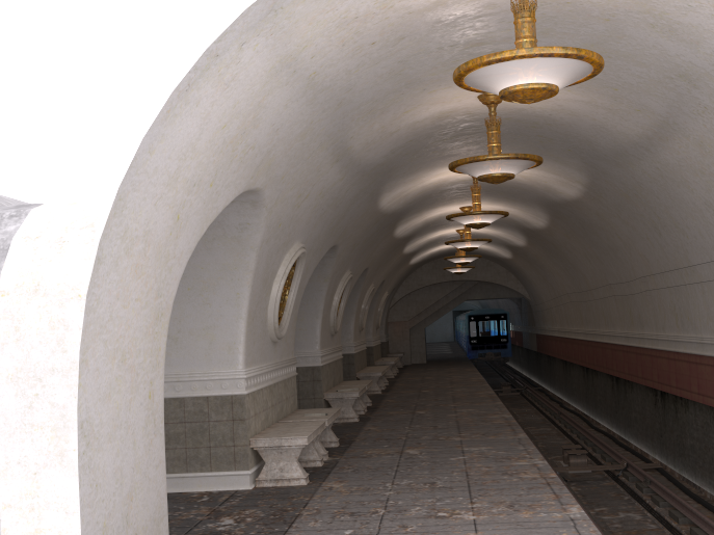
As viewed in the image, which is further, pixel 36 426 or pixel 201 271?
pixel 201 271

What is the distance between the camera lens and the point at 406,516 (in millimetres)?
7615

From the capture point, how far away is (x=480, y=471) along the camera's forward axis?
9705 mm

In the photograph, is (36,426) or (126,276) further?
(36,426)

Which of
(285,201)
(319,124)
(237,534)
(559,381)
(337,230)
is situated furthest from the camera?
(559,381)

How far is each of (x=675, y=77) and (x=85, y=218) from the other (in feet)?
16.9

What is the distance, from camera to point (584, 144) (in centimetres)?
1162

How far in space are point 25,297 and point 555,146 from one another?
7.58m

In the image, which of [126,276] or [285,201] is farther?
[285,201]

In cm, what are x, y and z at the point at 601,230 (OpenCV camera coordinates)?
(422, -65, 1583)

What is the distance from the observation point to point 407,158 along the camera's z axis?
12.3m

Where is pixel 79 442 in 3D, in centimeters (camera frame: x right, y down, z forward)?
(-155, 98, 517)

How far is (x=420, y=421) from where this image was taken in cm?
1497

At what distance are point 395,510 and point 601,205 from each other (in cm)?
795

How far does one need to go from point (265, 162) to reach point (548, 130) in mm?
4921

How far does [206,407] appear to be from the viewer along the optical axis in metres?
9.49

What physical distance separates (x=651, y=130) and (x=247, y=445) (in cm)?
535

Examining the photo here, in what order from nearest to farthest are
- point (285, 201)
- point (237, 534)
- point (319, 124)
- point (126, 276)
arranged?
point (126, 276) → point (237, 534) → point (319, 124) → point (285, 201)

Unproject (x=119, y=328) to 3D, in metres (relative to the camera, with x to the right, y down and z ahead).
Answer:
(-1.48, 0.38, 5.77)

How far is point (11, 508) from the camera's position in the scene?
22.5 ft

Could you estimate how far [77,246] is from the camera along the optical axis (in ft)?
23.8

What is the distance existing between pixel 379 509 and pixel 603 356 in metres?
13.3

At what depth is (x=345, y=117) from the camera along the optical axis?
865 cm
